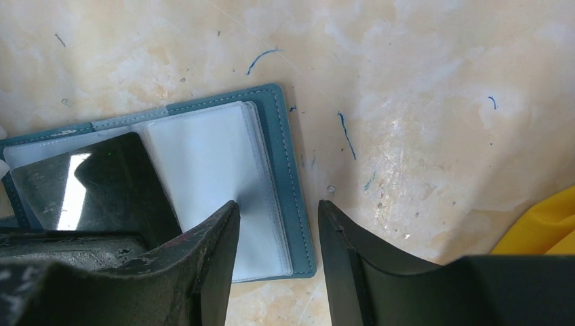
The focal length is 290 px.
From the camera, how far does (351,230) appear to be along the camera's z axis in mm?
101

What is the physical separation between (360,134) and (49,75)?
0.541 feet

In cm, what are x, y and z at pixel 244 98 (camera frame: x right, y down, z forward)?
(-2.1, -3.2, 14.2)

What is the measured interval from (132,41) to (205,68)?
3.9 cm

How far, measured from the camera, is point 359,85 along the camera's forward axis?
0.136 metres

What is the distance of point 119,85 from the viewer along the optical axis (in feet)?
0.492

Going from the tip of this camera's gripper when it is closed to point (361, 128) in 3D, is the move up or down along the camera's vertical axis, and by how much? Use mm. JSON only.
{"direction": "up", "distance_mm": 38}

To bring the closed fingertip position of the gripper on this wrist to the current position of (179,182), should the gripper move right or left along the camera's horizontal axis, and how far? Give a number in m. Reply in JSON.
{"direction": "left", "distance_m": 0.053}

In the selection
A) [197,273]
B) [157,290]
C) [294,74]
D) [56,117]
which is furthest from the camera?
[56,117]

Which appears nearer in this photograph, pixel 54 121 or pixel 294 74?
pixel 294 74

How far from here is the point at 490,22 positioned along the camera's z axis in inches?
4.87

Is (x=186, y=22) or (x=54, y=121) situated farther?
(x=54, y=121)

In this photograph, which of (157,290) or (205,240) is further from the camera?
(205,240)

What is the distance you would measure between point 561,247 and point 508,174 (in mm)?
36

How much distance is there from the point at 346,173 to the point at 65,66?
0.155 metres

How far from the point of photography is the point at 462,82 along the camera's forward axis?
0.131m

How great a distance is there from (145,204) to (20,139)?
0.080 meters

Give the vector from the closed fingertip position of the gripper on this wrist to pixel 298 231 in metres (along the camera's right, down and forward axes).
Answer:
(0.009, 0.015, 0.007)

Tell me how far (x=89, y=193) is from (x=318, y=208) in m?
0.122

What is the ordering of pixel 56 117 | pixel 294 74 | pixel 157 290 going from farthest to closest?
pixel 56 117, pixel 294 74, pixel 157 290

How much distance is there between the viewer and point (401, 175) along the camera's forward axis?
14.4cm

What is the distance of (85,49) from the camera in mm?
147

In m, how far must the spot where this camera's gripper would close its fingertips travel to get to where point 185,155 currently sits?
0.055

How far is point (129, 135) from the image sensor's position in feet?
0.491

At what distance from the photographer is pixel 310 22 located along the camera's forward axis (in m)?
0.132

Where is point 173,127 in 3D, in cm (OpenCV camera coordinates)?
(-5.7, -1.9, 14.7)

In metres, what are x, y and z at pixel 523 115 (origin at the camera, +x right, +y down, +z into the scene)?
(0.107, -0.022, 0.131)
